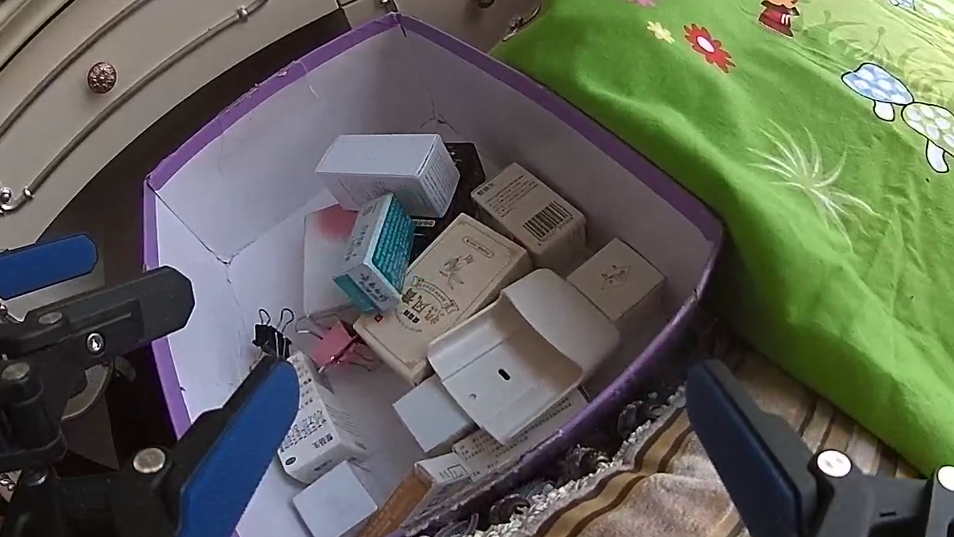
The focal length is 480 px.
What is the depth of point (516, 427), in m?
0.219
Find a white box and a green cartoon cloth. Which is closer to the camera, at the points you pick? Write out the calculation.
White box: pixel (361, 166), depth ~ 29.3 cm
Green cartoon cloth: pixel (883, 95), depth ~ 21.1 cm
Comparison: 21.1 < 29.3
Closer to the camera: green cartoon cloth
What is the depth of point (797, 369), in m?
0.138
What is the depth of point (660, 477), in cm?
11.8
